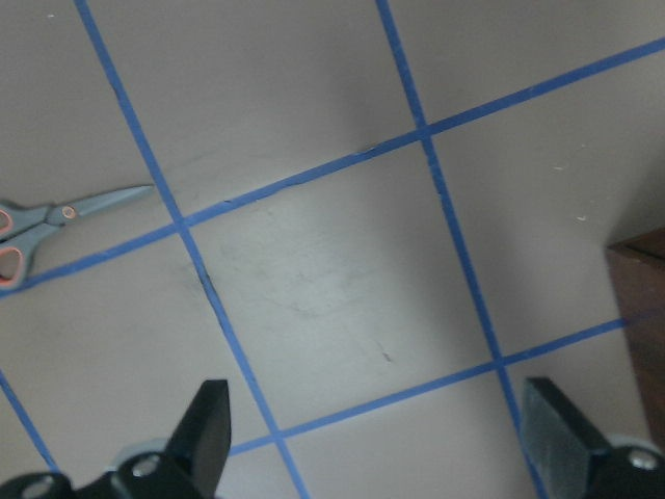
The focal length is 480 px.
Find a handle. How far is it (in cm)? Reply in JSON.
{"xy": [19, 250], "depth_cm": 44.8}
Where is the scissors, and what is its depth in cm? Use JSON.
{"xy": [24, 226], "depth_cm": 44.7}
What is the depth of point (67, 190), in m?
0.448
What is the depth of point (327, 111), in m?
0.429
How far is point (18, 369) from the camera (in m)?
0.481
